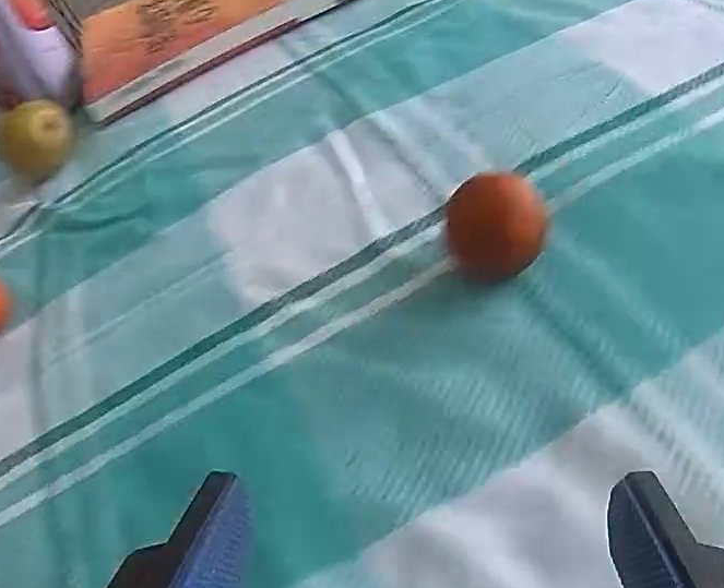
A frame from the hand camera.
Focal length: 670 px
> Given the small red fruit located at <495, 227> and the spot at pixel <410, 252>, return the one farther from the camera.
The spot at pixel <410, 252>.
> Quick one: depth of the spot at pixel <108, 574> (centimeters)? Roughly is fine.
18 cm.
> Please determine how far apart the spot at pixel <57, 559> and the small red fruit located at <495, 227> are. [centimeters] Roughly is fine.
18 cm.
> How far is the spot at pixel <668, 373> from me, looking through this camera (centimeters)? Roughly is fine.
17 cm.
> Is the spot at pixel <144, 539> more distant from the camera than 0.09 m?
Yes.
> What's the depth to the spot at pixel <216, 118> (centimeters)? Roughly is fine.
35 cm.
